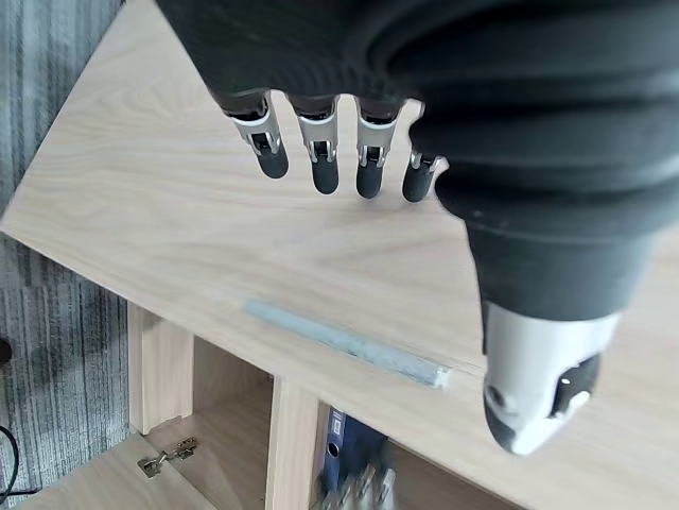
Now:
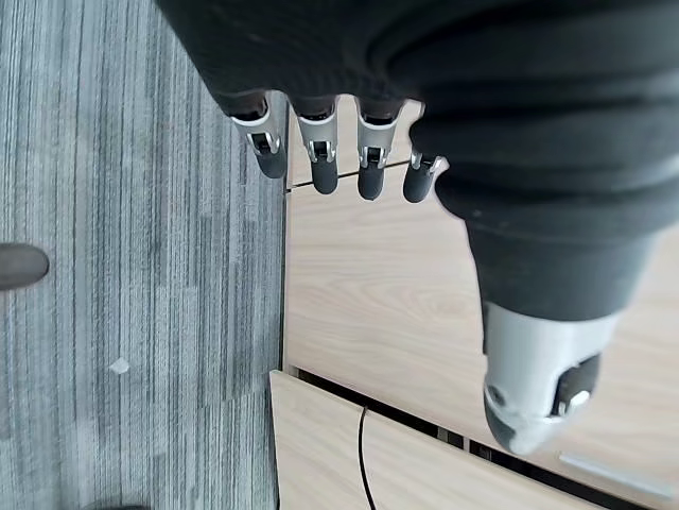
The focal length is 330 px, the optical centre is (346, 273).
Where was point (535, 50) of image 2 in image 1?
on the gripper
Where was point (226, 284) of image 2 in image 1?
[16, 123]
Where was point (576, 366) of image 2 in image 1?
on the gripper
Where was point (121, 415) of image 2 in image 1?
out of view
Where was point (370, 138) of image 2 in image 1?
on the gripper
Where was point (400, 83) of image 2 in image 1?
on the gripper
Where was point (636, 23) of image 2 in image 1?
on the gripper
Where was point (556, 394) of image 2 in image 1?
on the gripper
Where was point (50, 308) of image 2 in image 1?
out of view
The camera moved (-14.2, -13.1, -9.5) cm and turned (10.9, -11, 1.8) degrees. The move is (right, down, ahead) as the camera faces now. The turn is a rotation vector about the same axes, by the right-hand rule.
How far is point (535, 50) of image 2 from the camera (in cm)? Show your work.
Same point in image 1: it moves with the camera, so can't triangulate
Estimated depth ≈ 4.2 cm
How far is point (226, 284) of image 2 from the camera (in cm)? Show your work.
Same point in image 1: (16, 123)
Lens distortion: small
Corrected for the turn = (16, 123) rotated by (-10.9, 11, -1.8) degrees = (134, 216)
Disparity in x = 134 − 226 = -92 px
Pixels from centre = 134 − 346 = -212 px
Depth = (focal length × move right − pixels from centre × move ahead) ÷ disparity = (330 × (-14.2) − (-212) × (-9.5)) ÷ (-92) = (-4686 − 2014) ÷ (-92) = -6700 ÷ (-92) = 72.8 cm
